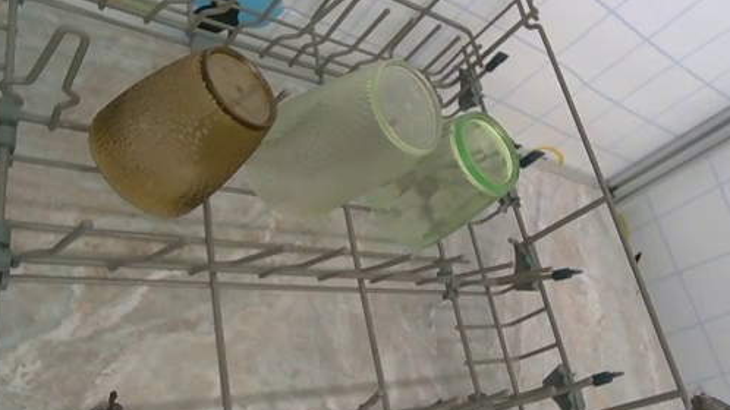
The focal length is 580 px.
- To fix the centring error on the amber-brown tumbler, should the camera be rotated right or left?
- left
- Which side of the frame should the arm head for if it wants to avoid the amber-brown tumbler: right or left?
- right
